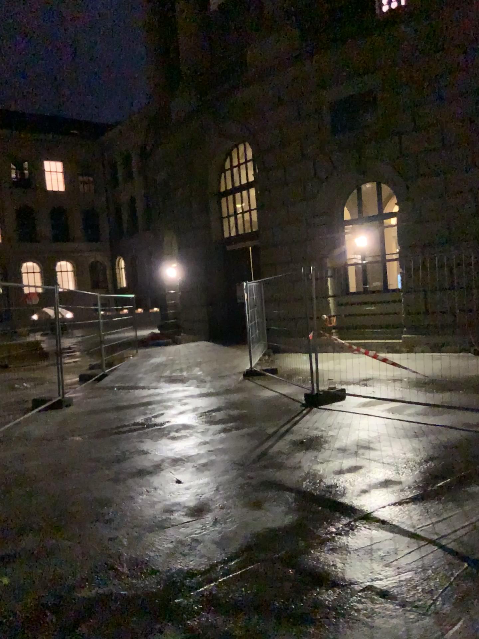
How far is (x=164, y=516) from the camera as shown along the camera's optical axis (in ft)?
12.4

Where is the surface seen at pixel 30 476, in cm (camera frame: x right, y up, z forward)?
(-192, -151, 489)

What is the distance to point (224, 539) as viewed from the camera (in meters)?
3.38

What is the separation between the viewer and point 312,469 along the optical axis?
466 centimetres

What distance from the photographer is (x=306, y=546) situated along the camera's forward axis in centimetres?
322

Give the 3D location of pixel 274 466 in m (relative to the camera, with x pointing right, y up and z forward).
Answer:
(0.32, -1.38, 4.78)

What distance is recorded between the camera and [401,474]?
4.39 meters

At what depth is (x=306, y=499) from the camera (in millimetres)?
3992

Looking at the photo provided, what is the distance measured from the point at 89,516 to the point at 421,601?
2.35m

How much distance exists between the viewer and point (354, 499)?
393 centimetres

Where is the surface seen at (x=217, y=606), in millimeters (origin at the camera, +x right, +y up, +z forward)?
(-107, -1473, 2668)

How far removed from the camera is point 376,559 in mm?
3023

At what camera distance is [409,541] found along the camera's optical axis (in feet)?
10.6

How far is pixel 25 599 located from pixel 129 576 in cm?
55
